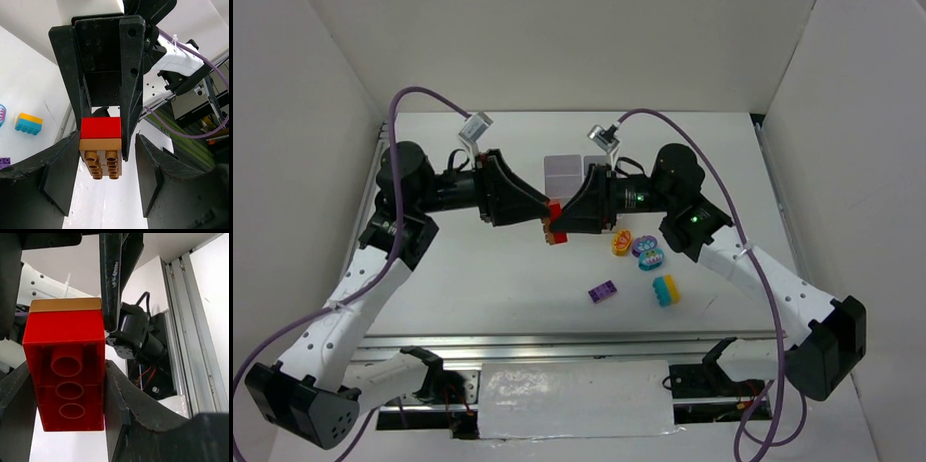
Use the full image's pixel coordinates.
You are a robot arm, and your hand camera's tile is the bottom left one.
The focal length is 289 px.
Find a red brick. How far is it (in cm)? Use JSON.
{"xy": [67, 374], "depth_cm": 11.6}
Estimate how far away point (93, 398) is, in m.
0.132
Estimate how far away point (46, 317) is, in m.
0.121
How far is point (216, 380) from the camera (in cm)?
48.4
